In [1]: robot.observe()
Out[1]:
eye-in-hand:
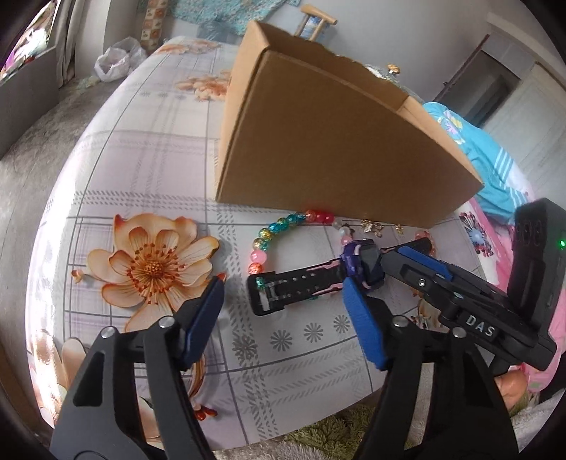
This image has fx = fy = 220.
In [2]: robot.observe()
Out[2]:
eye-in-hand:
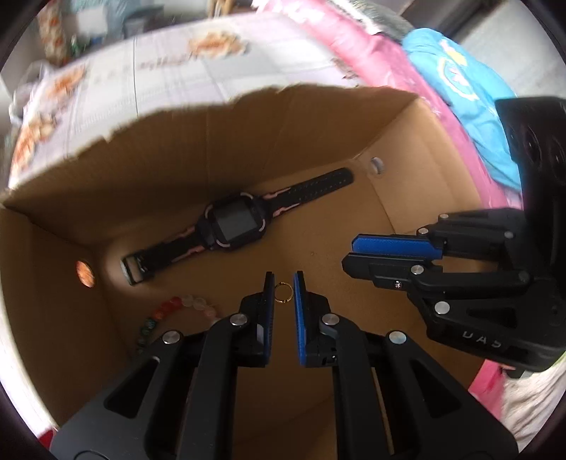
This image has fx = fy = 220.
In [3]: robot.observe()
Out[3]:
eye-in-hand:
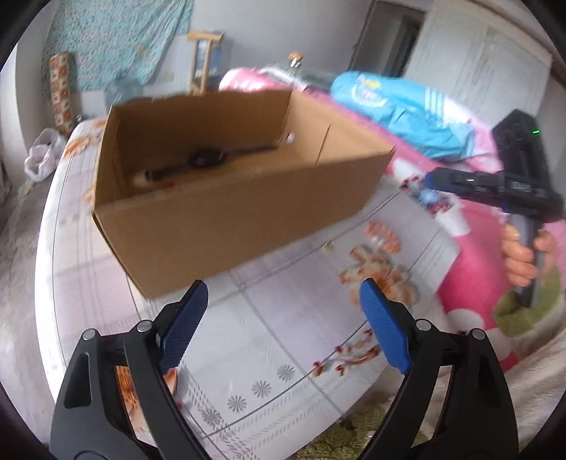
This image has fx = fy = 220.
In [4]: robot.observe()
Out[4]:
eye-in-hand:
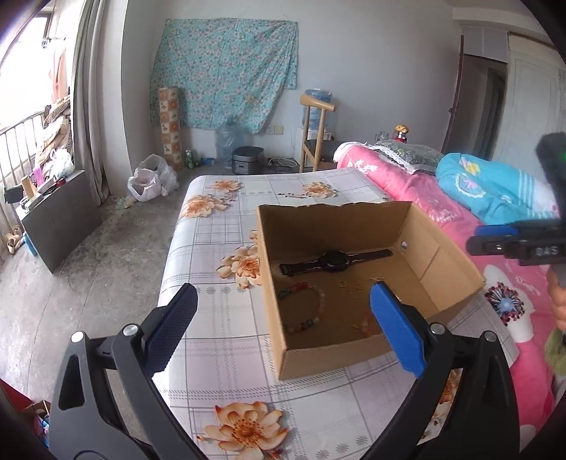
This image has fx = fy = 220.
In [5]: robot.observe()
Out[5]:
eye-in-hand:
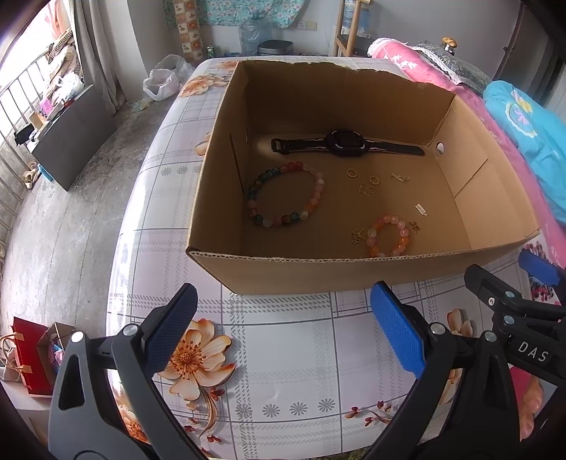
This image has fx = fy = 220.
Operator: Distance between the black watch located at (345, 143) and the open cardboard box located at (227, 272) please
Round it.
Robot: 22 centimetres
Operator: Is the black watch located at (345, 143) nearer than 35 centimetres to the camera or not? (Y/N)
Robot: Y
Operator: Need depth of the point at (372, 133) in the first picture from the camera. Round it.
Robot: 12 centimetres
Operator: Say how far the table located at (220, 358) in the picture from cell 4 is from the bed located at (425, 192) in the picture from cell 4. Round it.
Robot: 74 centimetres
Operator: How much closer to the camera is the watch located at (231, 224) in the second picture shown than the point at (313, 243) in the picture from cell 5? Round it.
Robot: 5 centimetres
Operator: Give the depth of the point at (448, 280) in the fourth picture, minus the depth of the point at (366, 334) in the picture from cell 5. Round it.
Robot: 10 centimetres
